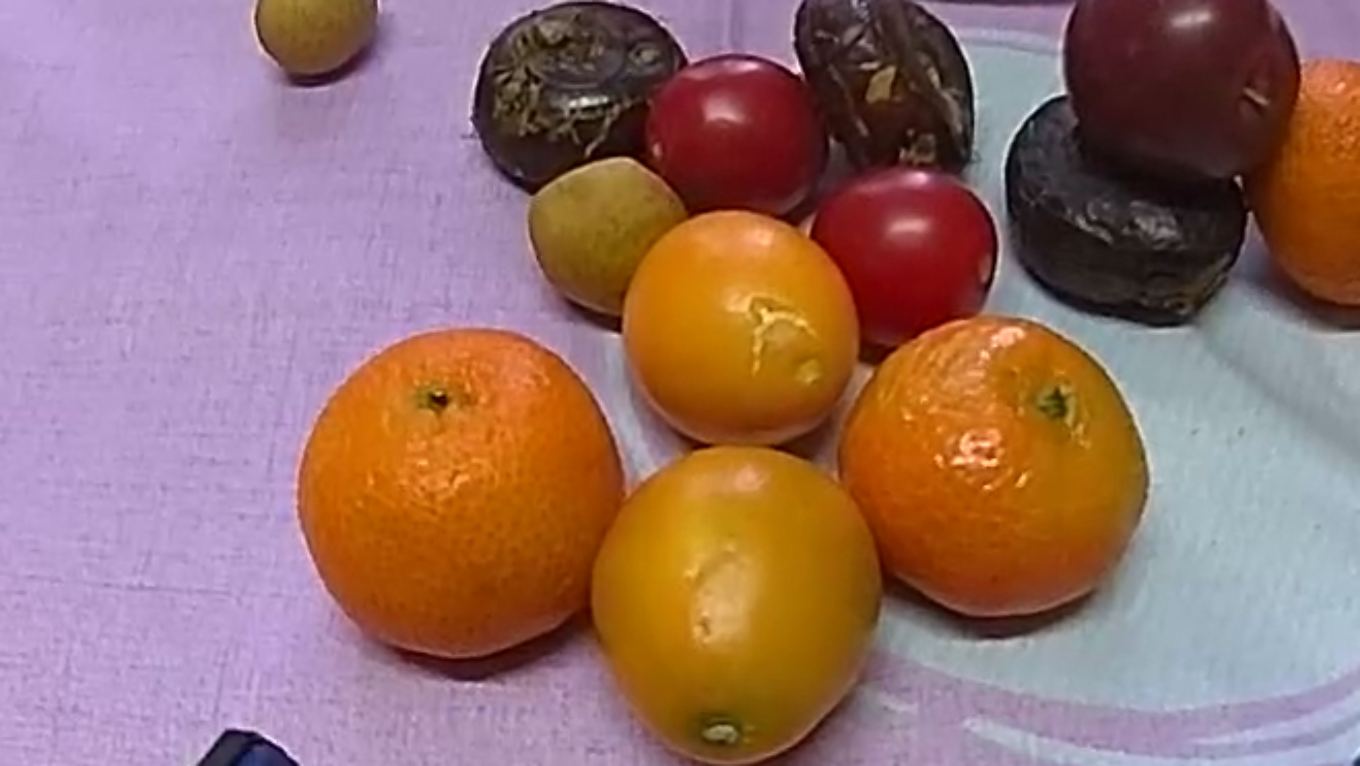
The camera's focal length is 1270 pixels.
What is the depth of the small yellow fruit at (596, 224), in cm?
20.6
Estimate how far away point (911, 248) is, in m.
0.20
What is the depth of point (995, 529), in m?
0.17
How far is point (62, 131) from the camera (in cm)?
24.3
